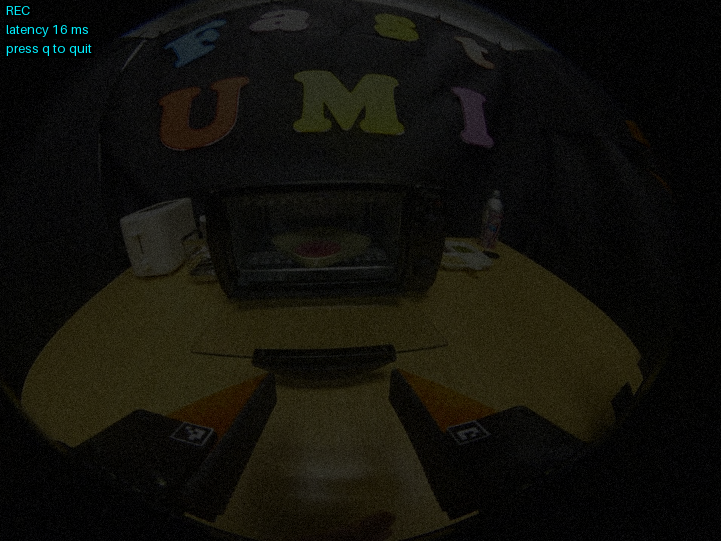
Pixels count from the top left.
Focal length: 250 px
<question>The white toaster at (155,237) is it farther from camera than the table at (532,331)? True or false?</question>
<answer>true</answer>
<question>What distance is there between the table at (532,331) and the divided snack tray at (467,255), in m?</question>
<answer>0.256</answer>
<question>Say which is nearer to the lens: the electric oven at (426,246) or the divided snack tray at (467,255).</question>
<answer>electric oven</answer>
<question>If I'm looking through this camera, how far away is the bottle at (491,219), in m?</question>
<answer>0.548</answer>
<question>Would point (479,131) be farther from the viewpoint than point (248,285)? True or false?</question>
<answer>true</answer>
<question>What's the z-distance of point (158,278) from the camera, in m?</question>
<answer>0.369</answer>
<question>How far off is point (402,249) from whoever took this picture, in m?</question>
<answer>0.328</answer>
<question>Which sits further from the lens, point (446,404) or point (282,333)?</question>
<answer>point (282,333)</answer>
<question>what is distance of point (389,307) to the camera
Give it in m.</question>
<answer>0.343</answer>
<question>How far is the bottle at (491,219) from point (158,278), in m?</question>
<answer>0.800</answer>
